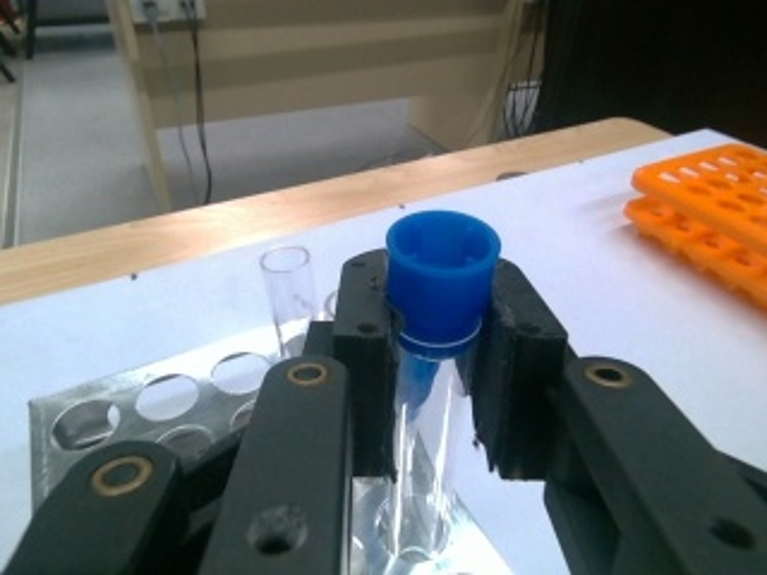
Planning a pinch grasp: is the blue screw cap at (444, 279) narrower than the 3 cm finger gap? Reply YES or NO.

YES

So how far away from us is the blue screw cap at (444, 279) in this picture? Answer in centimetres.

8.5 cm

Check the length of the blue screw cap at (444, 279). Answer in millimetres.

27 mm

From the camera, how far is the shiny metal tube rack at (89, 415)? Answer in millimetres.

154 mm

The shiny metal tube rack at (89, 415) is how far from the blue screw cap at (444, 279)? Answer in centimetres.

12.4 cm

